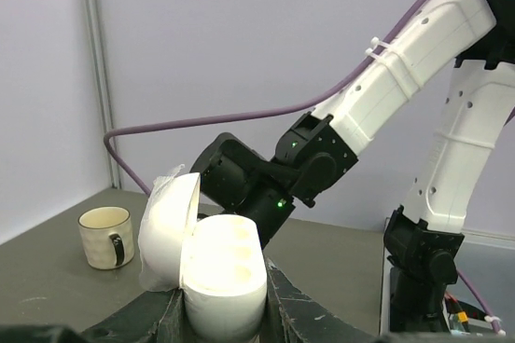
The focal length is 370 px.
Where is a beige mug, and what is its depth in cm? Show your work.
Position in the image: (105, 226)
Edge pixels: (102, 207), (112, 268)
Size in pixels = √((112 − 102)² + (268 − 207)²) = 62 px
True size ≈ 11.5 cm
Depth = focal length × true size ÷ size in pixels = 370 × 11.5 ÷ 62 = 68.6 cm
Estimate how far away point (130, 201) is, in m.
0.926
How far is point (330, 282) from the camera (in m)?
0.605
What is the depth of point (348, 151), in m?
0.371
